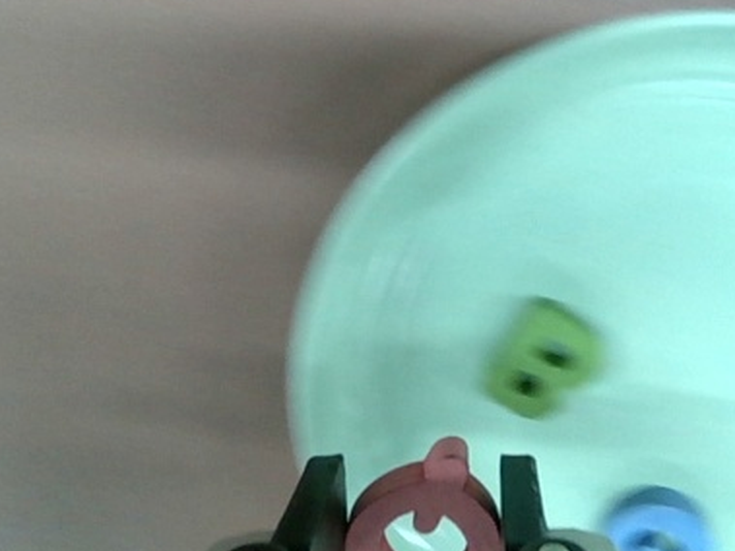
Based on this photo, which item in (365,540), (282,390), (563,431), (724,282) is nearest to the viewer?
(365,540)

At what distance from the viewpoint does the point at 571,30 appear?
0.579 feet

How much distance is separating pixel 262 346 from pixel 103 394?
56mm

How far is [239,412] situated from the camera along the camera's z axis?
0.235 metres

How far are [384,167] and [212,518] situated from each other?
0.137 metres

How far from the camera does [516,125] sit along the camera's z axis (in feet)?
0.591

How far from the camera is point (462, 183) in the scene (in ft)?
0.624

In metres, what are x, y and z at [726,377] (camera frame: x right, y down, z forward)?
(0.096, 0.028, 0.192)

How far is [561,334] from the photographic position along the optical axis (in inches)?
7.60

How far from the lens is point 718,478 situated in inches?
7.94

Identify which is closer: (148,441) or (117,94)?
(117,94)

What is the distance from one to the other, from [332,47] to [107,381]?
12.4 cm

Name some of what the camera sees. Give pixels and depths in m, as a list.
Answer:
- green letter [542,356]: 0.196 m
- blue letter [648,522]: 0.204 m
- pink round letter [423,540]: 0.163 m

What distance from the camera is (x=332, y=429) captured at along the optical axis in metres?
0.207

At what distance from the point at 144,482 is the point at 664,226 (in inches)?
7.01

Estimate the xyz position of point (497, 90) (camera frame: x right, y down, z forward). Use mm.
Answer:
(30, -42, 167)

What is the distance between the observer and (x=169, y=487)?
25.1cm

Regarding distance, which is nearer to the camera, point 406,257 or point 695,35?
point 695,35
